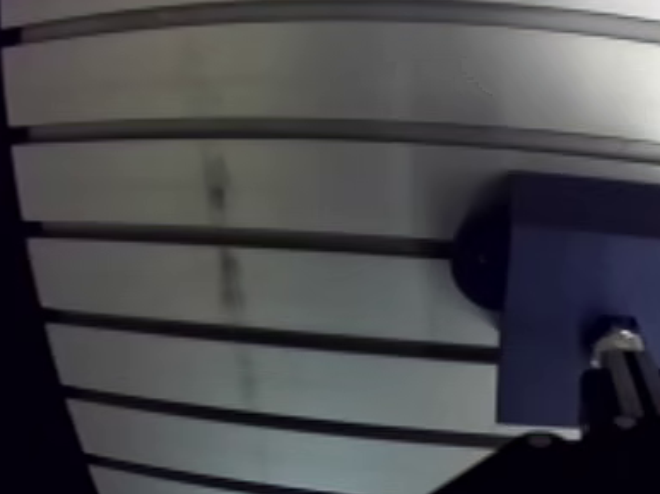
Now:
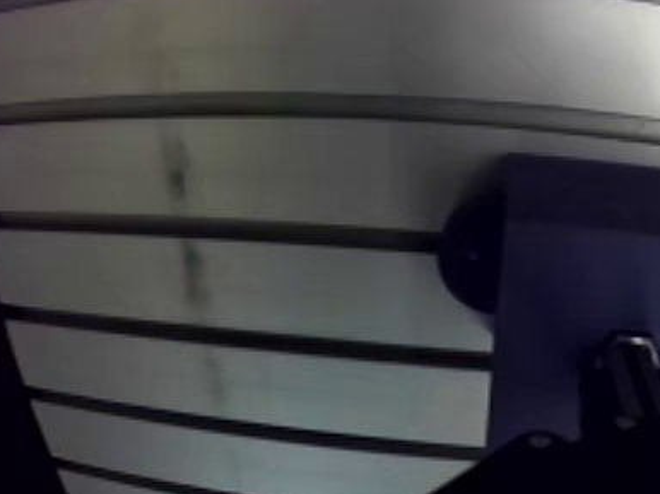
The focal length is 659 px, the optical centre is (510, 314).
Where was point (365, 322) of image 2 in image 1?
[385, 320]
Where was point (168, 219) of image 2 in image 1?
[207, 230]
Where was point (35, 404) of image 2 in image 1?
[70, 402]
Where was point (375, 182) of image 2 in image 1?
[396, 196]
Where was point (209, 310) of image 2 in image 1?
[242, 311]
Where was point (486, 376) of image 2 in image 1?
[493, 369]
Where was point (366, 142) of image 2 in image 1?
[389, 162]
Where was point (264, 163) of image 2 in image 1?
[297, 180]
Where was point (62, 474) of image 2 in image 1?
[93, 470]
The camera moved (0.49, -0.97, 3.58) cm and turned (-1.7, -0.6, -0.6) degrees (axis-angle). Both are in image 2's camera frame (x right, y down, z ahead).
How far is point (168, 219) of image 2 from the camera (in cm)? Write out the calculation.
Same point in image 1: (207, 230)
Lens distortion: too large to triangulate
Estimated depth ~ 24.3 cm
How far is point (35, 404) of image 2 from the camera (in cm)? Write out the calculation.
Same point in image 1: (70, 402)
Lens distortion: too large to triangulate
Estimated depth ~ 28.7 cm
